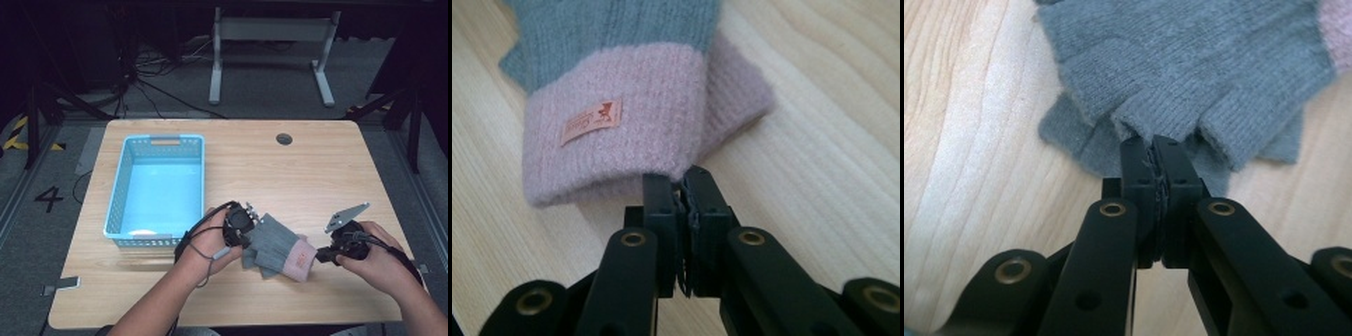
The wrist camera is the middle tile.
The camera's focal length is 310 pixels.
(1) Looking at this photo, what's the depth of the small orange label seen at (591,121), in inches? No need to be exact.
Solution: 5 inches
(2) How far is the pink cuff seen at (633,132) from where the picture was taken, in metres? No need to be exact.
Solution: 0.10 metres
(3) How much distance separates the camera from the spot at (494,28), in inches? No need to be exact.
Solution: 7 inches
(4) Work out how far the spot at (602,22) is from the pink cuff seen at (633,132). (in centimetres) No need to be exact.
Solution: 7 centimetres
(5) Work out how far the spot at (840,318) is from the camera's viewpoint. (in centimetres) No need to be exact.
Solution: 5 centimetres
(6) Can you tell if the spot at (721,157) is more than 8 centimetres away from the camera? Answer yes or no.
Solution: yes
